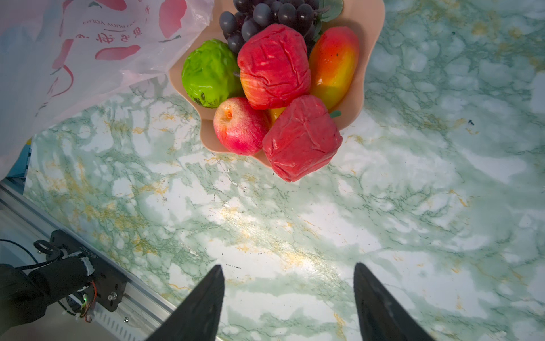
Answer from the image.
[request] Could you work out the 3D offset from the gripper's fingertips to the smaller apple? Three numbers please, in centimeters, along the camera axes: x forward, y right, z up.
[reply] (10.1, -4.6, 9.1)
